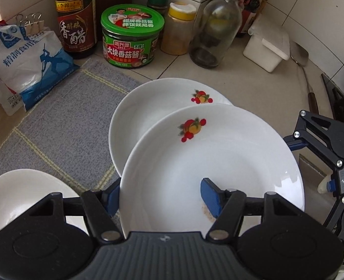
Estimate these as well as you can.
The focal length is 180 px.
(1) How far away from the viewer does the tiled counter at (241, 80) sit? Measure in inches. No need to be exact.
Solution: About 14 inches.
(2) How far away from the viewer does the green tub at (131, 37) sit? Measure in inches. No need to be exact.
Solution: About 9 inches.
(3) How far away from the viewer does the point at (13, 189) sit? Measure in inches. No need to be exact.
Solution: About 6 inches.
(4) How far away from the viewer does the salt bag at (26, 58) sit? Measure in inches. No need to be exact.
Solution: About 7 inches.
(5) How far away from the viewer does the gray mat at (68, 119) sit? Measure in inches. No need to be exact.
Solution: About 9 inches.
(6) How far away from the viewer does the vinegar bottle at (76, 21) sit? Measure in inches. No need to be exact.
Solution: About 8 inches.
